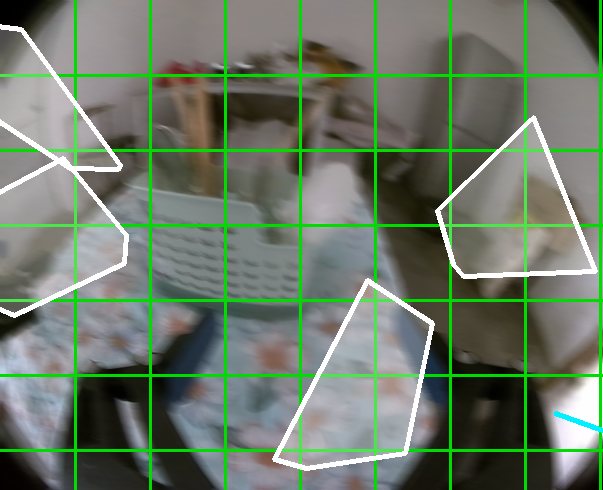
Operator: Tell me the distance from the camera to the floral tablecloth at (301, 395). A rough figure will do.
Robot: Around 18 centimeters.
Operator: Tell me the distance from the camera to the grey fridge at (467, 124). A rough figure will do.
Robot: Around 131 centimeters.
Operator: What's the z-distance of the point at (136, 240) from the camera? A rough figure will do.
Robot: Around 27 centimeters.
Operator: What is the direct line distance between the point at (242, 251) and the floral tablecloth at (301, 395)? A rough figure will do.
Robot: Around 14 centimeters.
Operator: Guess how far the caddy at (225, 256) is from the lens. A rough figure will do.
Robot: Around 19 centimeters.
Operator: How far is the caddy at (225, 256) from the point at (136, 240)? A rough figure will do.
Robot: Around 21 centimeters.
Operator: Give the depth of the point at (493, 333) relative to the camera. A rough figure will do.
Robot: Around 83 centimeters.
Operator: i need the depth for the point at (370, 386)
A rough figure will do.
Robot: Around 19 centimeters.
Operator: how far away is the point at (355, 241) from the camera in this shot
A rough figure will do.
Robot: Around 36 centimeters.
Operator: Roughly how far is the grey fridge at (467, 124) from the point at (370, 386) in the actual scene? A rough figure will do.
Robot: Around 200 centimeters.
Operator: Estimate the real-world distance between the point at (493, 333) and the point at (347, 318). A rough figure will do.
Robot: Around 114 centimeters.
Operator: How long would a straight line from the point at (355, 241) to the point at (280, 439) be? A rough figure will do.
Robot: Around 29 centimeters.
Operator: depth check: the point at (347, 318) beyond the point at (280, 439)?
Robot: Yes.
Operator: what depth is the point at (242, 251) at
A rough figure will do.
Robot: Around 18 centimeters.
